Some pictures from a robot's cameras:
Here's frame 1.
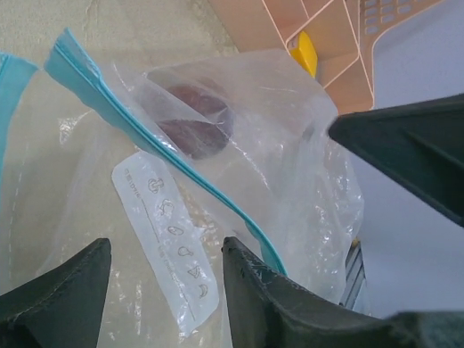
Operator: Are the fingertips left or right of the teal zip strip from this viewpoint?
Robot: Right
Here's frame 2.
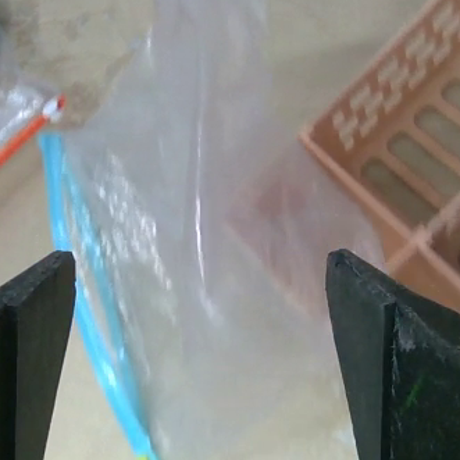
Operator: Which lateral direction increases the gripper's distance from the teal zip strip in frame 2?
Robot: Right
